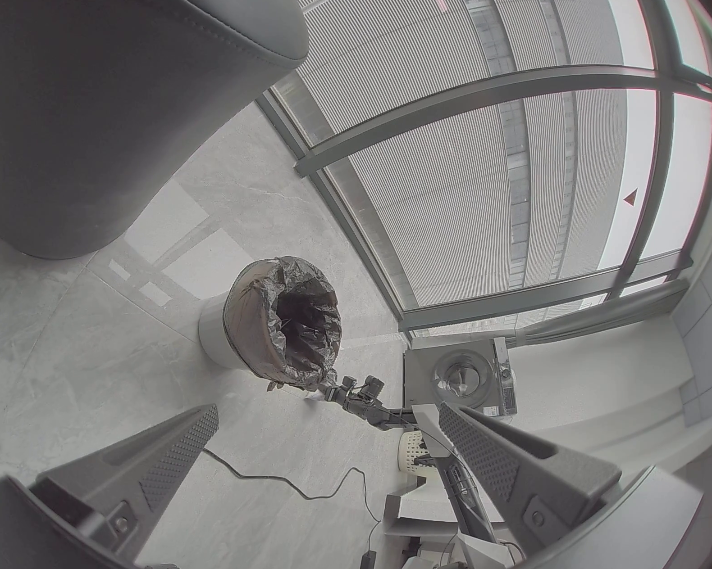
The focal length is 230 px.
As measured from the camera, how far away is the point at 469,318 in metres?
1.722

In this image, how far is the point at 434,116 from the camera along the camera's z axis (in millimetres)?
741

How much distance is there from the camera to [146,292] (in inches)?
13.18

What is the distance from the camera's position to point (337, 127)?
89.2cm

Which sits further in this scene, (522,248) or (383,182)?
(522,248)

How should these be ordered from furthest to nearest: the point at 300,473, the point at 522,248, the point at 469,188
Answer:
the point at 522,248
the point at 469,188
the point at 300,473

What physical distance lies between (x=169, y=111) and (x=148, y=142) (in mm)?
37

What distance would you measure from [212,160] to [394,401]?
1.600 meters

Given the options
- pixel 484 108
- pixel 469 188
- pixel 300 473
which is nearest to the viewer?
pixel 300 473

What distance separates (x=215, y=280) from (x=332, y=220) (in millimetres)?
759

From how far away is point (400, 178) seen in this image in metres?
1.058

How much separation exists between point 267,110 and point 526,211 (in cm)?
136.7

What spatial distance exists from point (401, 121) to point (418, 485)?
97.12 inches

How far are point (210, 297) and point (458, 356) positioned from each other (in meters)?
1.702

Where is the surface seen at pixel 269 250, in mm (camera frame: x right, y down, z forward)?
(-266, -108, 684)

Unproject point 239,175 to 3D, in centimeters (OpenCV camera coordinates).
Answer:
(-34.4, -33.6, 61.6)

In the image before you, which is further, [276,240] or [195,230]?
[276,240]

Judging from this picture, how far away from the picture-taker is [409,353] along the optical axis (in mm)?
1847

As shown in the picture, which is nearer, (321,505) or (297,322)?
(297,322)

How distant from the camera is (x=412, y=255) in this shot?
1.448 metres

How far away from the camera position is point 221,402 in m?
0.430

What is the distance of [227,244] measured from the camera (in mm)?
541

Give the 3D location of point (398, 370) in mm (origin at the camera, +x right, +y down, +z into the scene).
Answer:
(323, 634, 1664)
